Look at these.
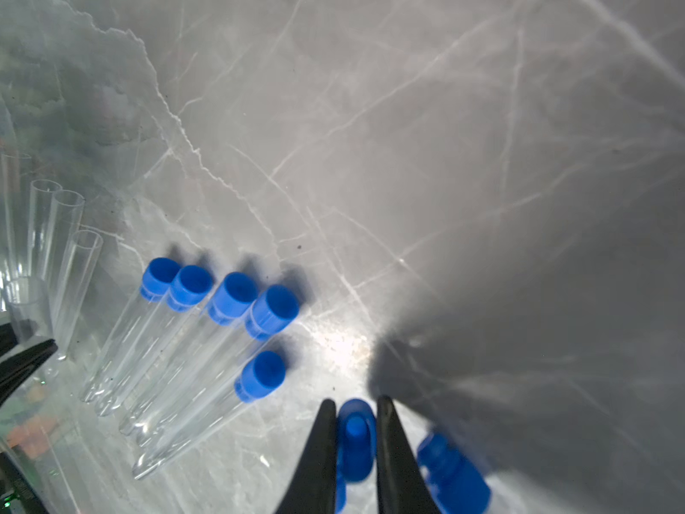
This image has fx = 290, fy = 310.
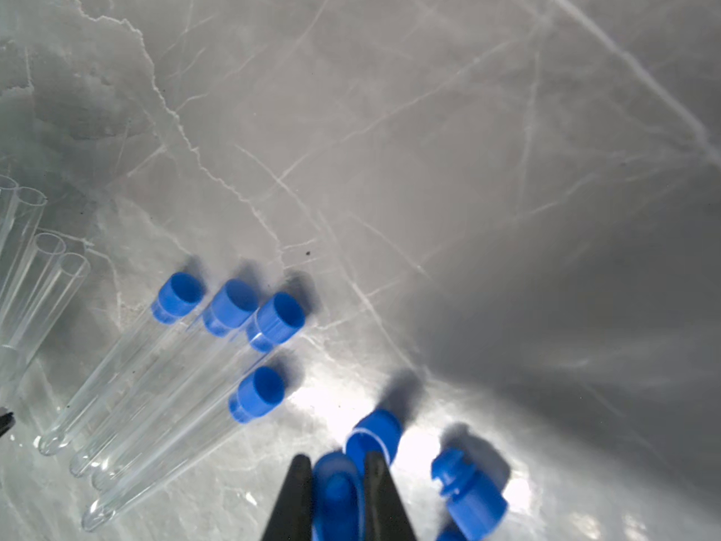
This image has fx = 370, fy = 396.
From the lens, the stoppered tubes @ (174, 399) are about one hundred seventy-three millimetres away.
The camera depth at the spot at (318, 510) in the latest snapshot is eighty-four millimetres.
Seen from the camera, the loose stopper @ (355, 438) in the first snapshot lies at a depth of eighty-seven millimetres.
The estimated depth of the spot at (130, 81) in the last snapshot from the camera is one hundred sixty-seven millimetres.
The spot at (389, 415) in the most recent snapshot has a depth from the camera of one hundred thirty millimetres.
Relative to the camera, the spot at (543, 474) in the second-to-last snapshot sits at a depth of eighty-four millimetres.
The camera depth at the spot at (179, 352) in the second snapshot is one hundred sixty-nine millimetres.
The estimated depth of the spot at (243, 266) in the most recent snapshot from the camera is one hundred fifty-one millimetres.
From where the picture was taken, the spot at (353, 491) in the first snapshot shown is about one hundred twenty millimetres away.
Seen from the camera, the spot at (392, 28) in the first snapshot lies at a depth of eighty-five millimetres.
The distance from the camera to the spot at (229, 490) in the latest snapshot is one hundred sixty-five millimetres.
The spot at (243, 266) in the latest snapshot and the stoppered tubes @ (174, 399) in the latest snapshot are seventy-five millimetres apart.
